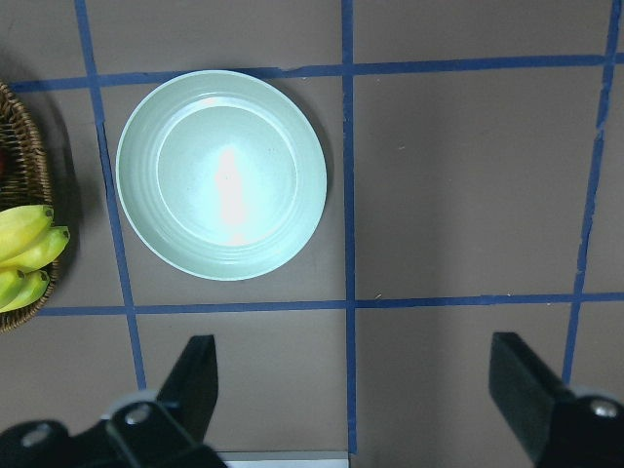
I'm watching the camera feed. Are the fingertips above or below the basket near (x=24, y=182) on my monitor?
The fingertips appear below the basket near (x=24, y=182) in the photo.
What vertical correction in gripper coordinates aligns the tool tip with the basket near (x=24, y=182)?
It's 2.8 centimetres up.
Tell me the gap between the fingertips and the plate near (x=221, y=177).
I estimate 31.7 centimetres.
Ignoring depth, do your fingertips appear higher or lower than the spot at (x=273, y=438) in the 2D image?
In the 2D image, the fingertips appear higher than the spot at (x=273, y=438).
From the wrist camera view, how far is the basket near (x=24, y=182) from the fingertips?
It measures 42.1 centimetres.
